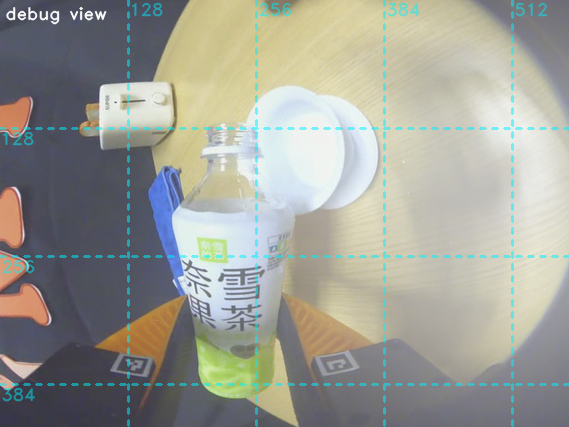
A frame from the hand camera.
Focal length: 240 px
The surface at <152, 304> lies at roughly 43.5 centimeters from the camera.
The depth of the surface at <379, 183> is 13.4 centimeters.
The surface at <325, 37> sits 12.4 centimeters from the camera.
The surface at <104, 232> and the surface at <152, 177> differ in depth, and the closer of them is the surface at <104, 232>.
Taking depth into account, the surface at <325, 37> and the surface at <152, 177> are 55.7 centimeters apart.
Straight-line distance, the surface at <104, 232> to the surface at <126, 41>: 64.3 centimeters.
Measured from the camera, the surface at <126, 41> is 37.9 centimeters away.
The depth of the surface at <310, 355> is 7.7 centimeters.
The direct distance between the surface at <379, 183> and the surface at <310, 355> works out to 11.1 centimeters.
